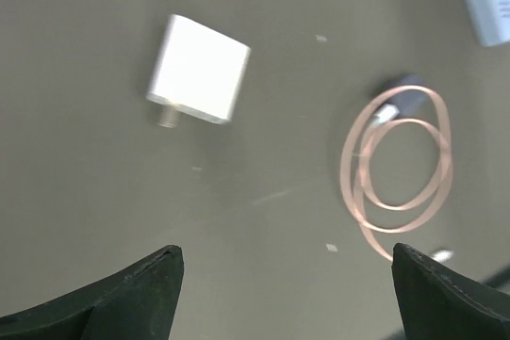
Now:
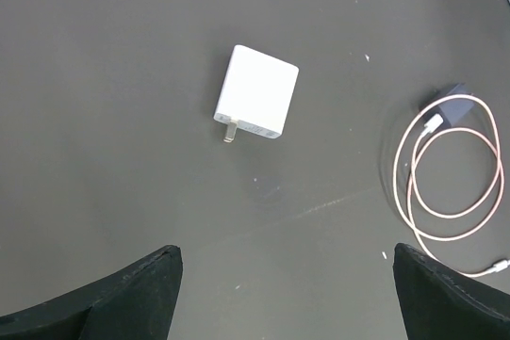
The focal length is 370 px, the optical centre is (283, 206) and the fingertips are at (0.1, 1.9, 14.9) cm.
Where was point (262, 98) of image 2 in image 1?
[206, 79]
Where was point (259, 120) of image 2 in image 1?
[201, 104]
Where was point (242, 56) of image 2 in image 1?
[182, 29]
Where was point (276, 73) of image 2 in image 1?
[222, 51]
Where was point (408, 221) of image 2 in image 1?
[356, 213]
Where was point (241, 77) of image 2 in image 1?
[181, 53]
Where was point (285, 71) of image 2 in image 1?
[232, 49]
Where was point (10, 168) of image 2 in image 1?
out of view
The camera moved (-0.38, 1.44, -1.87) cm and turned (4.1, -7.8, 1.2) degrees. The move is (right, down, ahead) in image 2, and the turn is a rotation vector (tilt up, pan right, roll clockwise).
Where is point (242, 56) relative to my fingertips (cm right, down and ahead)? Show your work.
In image 1: (182, 29)
Lens distortion: small, but the parallax is too slight for a reliable depth
Depth by eye ≈ 28.0 cm
Right of the camera = (x − centre x) × depth ÷ focal length = (242 − 283) × 28.0 ÷ 370 = -3.1 cm
Down from the camera = (y − centre y) × depth ÷ focal length = (56 − 206) × 28.0 ÷ 370 = -11.4 cm
From the fingertips = (right, down, depth) − fingertips = (-3.1, -11.4, 28.0) − (0.1, 1.9, 14.9) = (-3.2, -13.3, 13.1) cm
Is that point where the fingertips would close? no
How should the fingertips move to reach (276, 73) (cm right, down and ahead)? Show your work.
In image 1: (222, 51)
Lens distortion: small, but the parallax is too slight for a reliable depth
Depth by eye ≈ 28.8 cm
Right of the camera = (x − centre x) × depth ÷ focal length = (276 − 283) × 28.8 ÷ 370 = -0.5 cm
Down from the camera = (y − centre y) × depth ÷ focal length = (73 − 206) × 28.8 ÷ 370 = -10.4 cm
From the fingertips = (right, down, depth) − fingertips = (-0.5, -10.4, 28.8) − (0.1, 1.9, 14.9) = (-0.6, -12.3, 13.9) cm
Is that point where the fingertips would close? no
